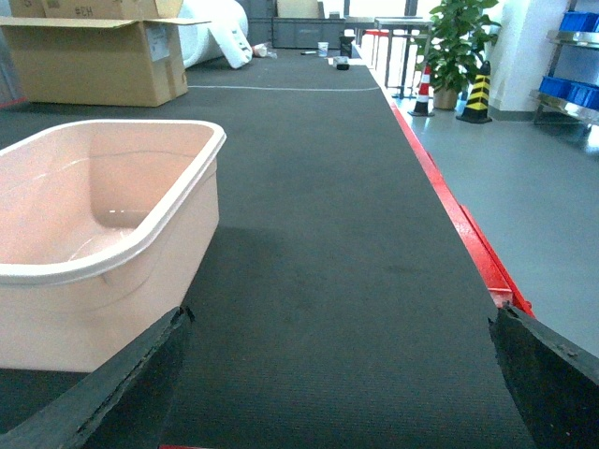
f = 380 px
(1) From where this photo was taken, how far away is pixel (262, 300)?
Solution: 17 inches
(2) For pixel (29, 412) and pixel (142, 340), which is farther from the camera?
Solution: pixel (29, 412)
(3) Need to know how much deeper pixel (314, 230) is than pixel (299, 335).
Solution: 7 inches
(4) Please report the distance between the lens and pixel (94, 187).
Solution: 21 inches
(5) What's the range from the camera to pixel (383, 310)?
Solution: 16 inches
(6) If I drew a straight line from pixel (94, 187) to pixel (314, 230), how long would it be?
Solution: 13 inches
